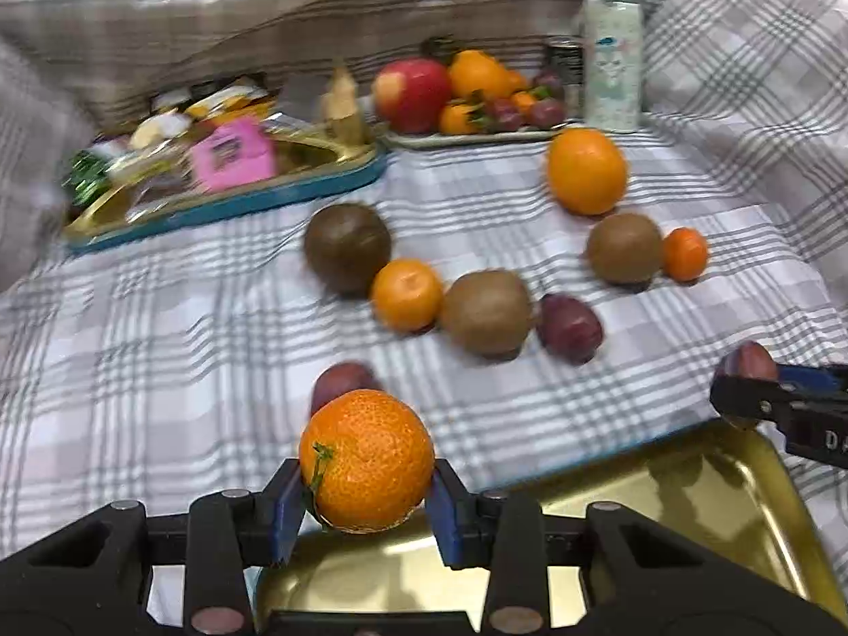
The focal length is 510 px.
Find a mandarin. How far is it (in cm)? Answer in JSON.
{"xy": [365, 459], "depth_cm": 13.3}
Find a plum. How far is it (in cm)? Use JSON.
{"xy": [746, 361], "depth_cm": 19.6}
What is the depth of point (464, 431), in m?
0.277
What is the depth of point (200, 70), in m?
0.486
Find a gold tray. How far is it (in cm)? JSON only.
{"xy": [733, 509], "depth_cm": 24.3}
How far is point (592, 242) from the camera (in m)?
0.323
